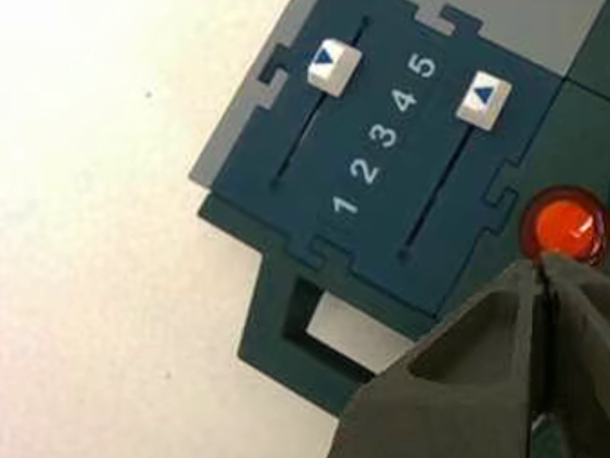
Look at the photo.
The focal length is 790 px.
estimated depth of the surface at (442, 239) (mm) = 283
the surface at (556, 62) z-depth (mm) = 274
Euclidean the surface at (598, 80)–the surface at (489, 429) (mm) = 222
the surface at (489, 429) camera range (mm) = 78
